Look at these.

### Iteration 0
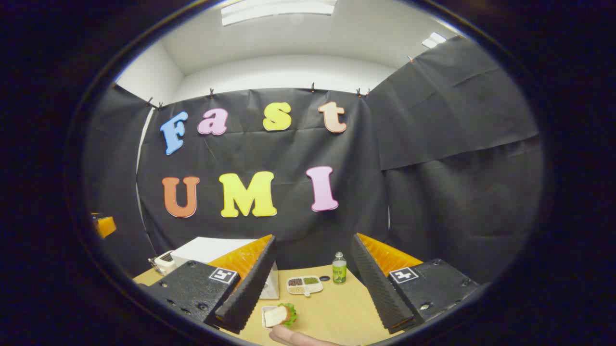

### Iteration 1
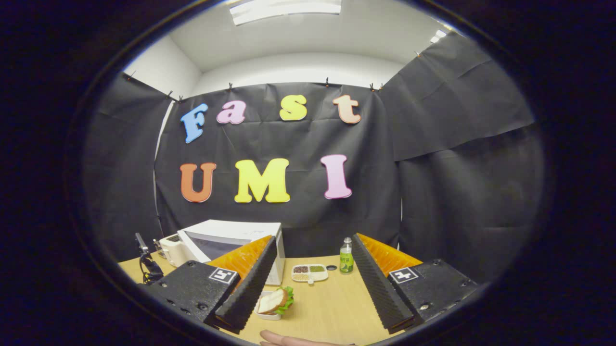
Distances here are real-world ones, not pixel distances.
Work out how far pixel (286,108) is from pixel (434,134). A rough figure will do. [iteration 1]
about 96 cm

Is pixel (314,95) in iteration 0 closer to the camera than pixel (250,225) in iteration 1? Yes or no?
no

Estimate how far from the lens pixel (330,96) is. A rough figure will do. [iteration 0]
about 106 cm

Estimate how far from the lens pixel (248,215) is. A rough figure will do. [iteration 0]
about 83 cm

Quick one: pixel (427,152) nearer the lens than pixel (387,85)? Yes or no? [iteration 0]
yes

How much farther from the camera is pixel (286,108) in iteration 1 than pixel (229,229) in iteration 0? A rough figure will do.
19 cm

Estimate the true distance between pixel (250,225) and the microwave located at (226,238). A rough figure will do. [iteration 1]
about 20 cm

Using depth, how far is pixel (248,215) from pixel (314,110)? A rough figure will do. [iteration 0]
about 90 cm

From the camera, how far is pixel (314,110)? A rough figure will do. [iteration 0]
about 100 cm

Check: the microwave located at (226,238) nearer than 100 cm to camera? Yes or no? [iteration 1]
yes

